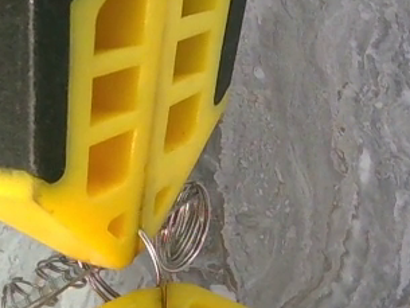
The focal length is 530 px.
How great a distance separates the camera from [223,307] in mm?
84

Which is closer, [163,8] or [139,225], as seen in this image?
[163,8]

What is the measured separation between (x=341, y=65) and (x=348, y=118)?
0.05 meters

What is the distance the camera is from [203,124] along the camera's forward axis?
0.10 metres

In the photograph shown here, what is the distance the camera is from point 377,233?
41.6cm

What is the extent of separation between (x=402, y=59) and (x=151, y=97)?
19.32 inches

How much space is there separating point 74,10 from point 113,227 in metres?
0.04

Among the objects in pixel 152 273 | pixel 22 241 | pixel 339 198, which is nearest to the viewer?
pixel 22 241

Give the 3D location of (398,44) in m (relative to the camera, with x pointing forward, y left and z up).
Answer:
(0.531, -0.191, 0.109)

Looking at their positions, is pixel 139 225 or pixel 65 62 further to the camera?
pixel 139 225

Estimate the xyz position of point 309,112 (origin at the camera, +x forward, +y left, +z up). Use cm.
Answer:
(42.9, -8.3, 3.4)

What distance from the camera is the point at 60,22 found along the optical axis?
61 millimetres

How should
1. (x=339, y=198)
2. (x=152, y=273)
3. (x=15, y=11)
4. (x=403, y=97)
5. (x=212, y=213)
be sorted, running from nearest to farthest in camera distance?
(x=15, y=11) → (x=152, y=273) → (x=212, y=213) → (x=339, y=198) → (x=403, y=97)

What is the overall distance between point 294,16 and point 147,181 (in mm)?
404

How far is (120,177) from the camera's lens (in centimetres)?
8.7

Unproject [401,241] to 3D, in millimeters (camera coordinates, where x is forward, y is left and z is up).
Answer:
(426, -151, -67)

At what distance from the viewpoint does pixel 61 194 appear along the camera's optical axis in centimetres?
7.4

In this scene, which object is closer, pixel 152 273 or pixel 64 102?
pixel 64 102

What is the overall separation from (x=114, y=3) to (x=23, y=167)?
1.06 inches

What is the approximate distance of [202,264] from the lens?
329 millimetres

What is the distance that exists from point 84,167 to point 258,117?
0.33m

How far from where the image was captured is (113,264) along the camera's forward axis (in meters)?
0.10

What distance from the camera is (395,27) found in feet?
1.77
